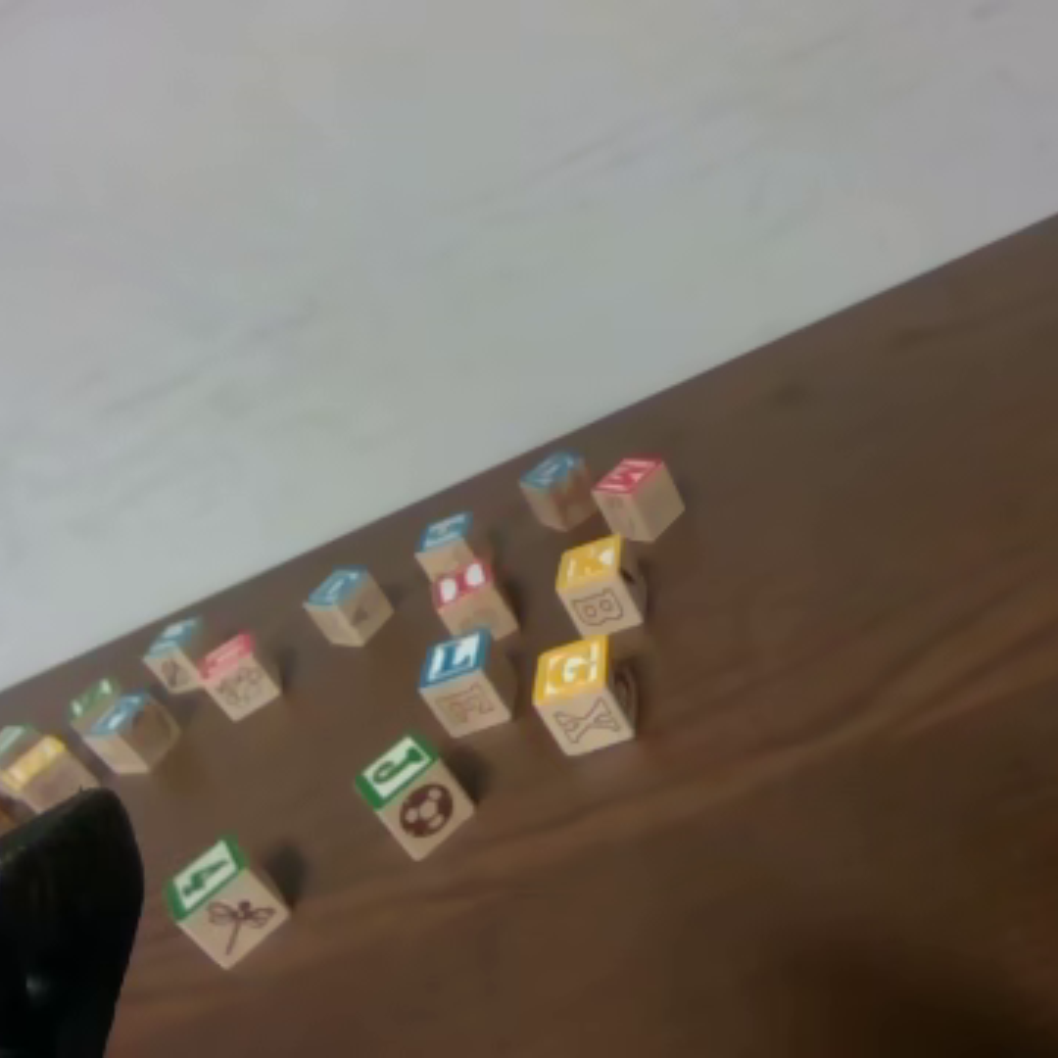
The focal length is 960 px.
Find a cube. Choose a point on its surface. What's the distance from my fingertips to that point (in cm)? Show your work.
Where the fingertips would meet: at (603, 875), depth ≈ 9.5 cm
Cube: at (224, 900), depth ≈ 34.9 cm
Forward = object depth - fingertip depth = 34.9 - 9.5 = 25.4 cm
Right of the fingertips ≈ -14.0 cm
Down from the fingertips ≈ 10.4 cm
Distance = √(forward² + right² + down²) = √(25.4² + (-14.0)² + 10.4²) = 30.8 cm
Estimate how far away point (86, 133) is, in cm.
52.2
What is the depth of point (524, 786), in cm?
36.9
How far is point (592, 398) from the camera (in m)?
0.622
